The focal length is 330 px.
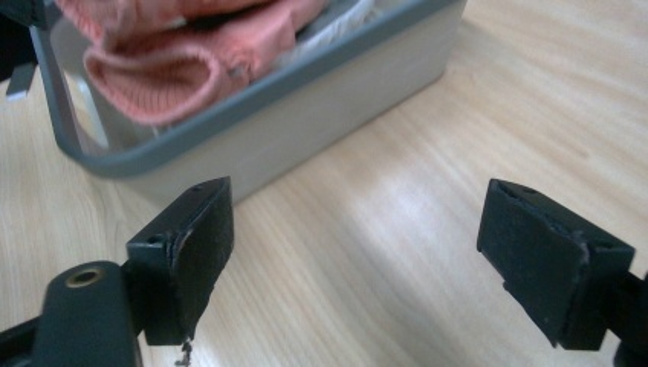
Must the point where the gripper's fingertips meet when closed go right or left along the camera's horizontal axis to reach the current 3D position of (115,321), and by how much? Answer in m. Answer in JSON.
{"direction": "left", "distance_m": 0.040}

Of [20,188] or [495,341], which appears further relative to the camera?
[20,188]

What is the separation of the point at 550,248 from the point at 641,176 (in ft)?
0.663

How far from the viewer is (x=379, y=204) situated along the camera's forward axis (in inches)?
8.59

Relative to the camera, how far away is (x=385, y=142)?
0.243m

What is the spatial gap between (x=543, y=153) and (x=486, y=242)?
171mm

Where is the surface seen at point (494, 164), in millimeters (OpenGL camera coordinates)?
(115, 13, -222)

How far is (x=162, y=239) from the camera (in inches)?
2.46

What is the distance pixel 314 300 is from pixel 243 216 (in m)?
0.075

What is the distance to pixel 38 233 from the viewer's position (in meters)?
0.243

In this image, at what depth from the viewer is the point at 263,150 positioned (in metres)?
0.202

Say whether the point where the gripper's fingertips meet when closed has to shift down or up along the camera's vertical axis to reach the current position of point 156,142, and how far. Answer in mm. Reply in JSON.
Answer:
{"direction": "up", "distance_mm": 25}

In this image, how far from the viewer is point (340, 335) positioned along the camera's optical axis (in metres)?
0.182

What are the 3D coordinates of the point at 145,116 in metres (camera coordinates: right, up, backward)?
(-0.103, 0.038, -0.193)

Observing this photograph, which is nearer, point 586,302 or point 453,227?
point 586,302

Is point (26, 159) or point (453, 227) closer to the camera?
point (453, 227)

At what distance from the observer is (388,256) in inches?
7.89

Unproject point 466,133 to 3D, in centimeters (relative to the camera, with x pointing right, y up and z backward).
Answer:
(10.3, 3.5, -23.7)

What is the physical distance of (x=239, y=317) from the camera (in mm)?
194

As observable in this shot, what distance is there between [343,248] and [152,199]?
0.117 m

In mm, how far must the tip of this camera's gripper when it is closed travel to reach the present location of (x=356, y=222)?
104

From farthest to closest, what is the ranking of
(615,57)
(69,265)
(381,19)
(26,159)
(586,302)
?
(26,159) > (615,57) > (69,265) > (381,19) > (586,302)

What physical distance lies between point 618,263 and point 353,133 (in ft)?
0.653

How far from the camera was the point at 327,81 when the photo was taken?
187mm

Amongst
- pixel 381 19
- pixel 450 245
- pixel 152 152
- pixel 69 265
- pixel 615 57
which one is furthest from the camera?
pixel 615 57

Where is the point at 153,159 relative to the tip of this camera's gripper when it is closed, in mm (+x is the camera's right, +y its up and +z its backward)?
(-89, 18, -44)

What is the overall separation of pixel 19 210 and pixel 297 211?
222mm
